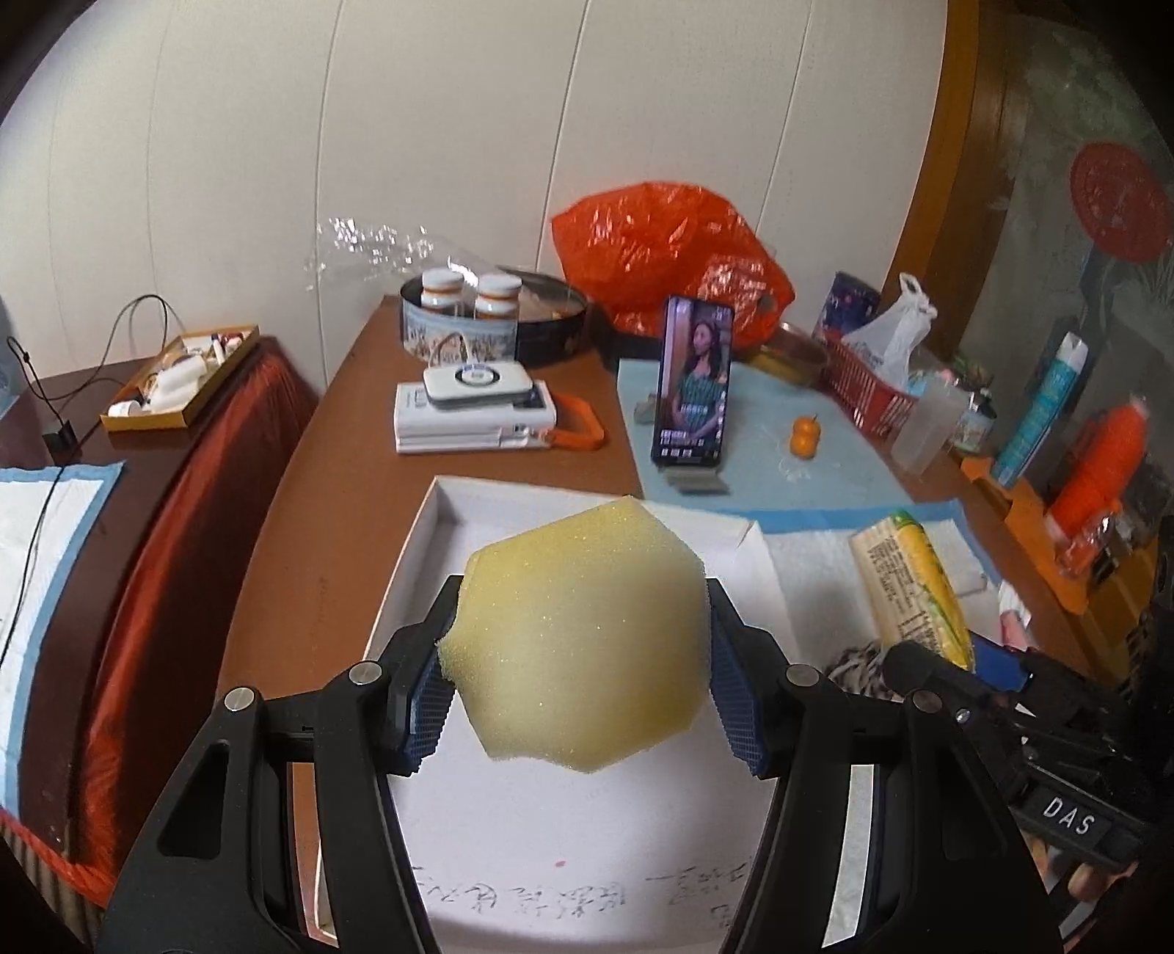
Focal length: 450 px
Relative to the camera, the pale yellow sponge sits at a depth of 0.081 meters.
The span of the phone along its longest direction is 0.157 meters.
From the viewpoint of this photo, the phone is 0.395 meters away.
